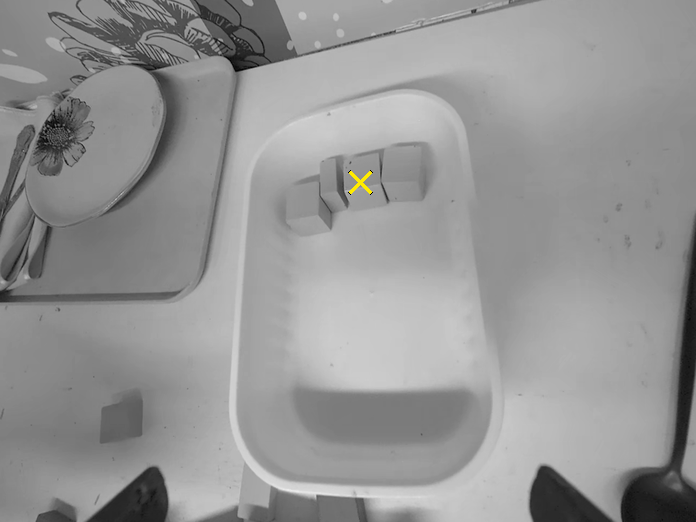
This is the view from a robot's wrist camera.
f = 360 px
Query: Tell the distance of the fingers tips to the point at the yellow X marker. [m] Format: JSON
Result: {"value_m": 0.227}
